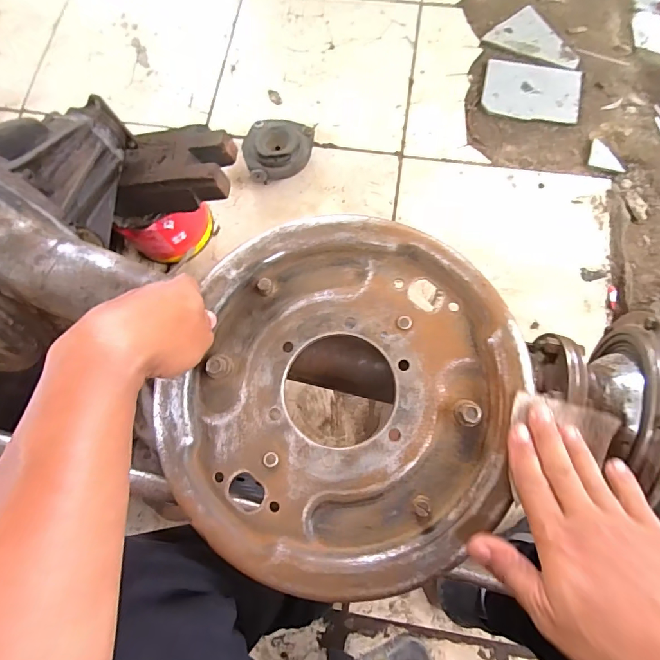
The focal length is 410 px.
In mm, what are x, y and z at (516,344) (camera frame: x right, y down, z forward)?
(151, 12, 335)

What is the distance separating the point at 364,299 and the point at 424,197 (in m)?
0.508

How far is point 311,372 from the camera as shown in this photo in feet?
1.277

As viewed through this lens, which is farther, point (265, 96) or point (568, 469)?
point (265, 96)

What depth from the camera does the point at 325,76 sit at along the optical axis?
0.866 metres

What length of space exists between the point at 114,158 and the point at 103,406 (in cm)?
44.9

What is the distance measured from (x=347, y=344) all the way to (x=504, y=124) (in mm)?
703

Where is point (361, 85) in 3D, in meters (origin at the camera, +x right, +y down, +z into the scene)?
(0.066, -0.506, 0.859)

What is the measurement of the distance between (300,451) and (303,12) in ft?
3.246

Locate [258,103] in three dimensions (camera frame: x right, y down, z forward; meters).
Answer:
(-0.147, -0.466, 0.852)

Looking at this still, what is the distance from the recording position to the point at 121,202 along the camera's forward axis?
601 millimetres

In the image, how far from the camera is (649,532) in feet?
0.826

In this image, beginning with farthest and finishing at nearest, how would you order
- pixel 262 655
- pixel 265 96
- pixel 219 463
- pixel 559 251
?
pixel 265 96 > pixel 559 251 > pixel 262 655 > pixel 219 463

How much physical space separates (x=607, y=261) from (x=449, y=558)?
0.666 meters

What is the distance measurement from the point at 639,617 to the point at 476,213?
664 millimetres

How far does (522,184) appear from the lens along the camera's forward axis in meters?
0.787

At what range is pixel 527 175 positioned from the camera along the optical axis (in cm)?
79.4

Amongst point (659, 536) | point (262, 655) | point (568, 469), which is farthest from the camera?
point (262, 655)

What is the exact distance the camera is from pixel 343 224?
0.363 meters

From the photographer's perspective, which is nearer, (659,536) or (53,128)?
(659,536)

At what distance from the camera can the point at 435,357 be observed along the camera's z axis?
34.6cm

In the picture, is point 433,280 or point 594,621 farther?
point 433,280

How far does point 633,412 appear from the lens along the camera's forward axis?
0.347 meters
